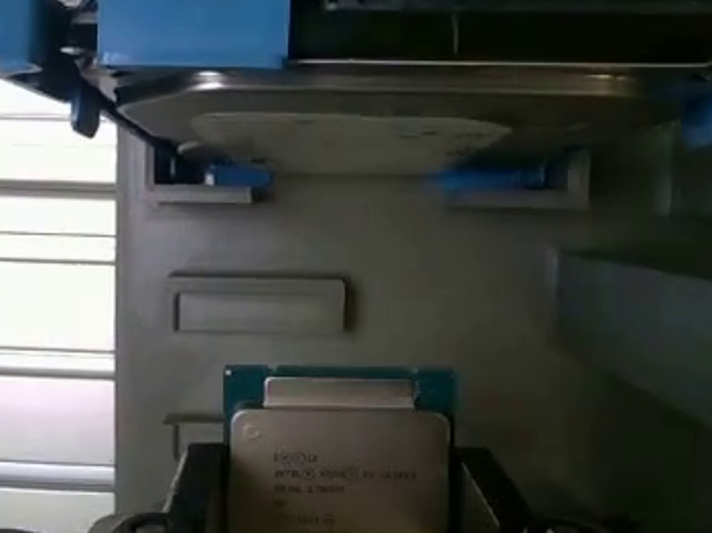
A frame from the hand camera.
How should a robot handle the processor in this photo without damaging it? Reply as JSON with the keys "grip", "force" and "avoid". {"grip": "hold it by its opposite side edges", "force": "light and even", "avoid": "touching the contacts on the underside or bending the circuit board"}
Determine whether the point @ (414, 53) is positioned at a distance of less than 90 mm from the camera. no
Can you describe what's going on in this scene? A gripper with dark fingers is holding a silver-topped chip on a green board above a grey surface with moulded, raised-edge recesses. At the top there is a metallic object with a pale label, along with some blue parts. Bright horizontal bands run down the left side, while the right side is in shadow.
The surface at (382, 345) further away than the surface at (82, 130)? yes
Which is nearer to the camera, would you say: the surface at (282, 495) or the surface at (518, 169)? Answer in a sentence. The surface at (282, 495) is closer.
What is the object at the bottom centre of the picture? An Intel computer processor (CPU)
